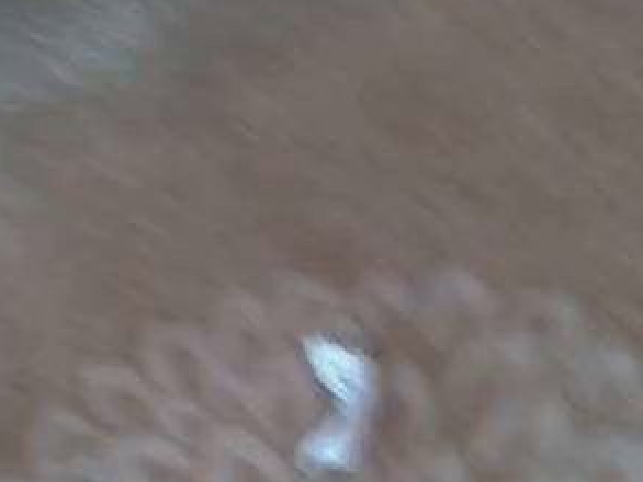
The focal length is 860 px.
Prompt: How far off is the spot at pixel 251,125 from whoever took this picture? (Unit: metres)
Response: 0.663 metres

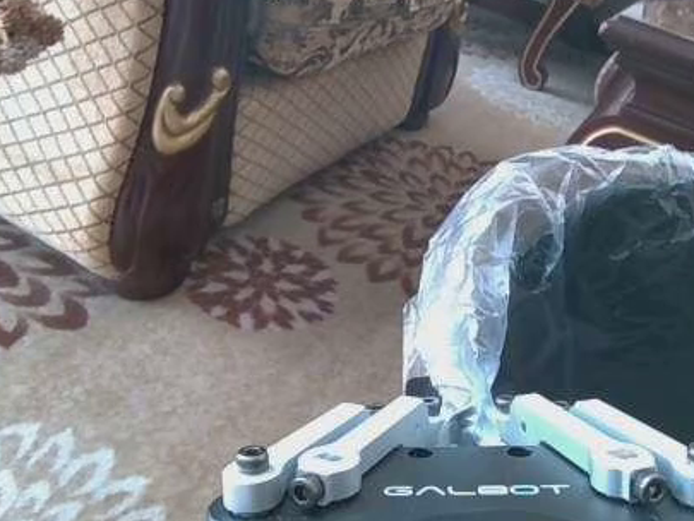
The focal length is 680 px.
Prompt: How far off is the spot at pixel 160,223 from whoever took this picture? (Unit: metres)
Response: 0.818 metres

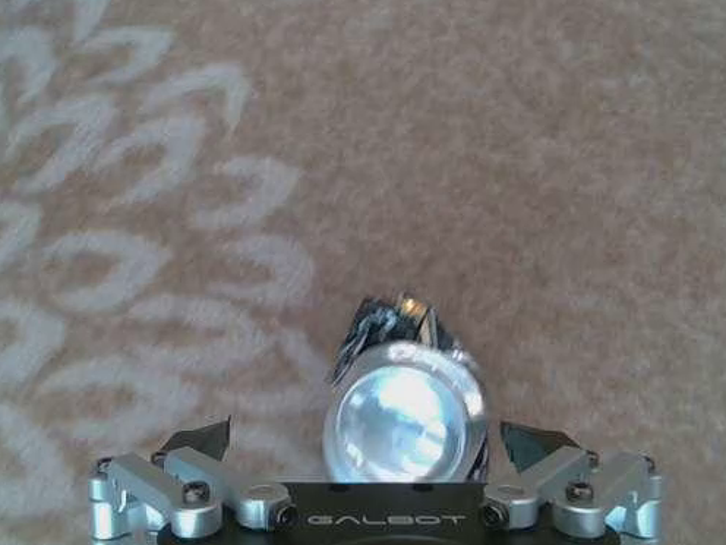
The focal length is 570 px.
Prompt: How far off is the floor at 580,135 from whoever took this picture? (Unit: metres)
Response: 0.309 metres

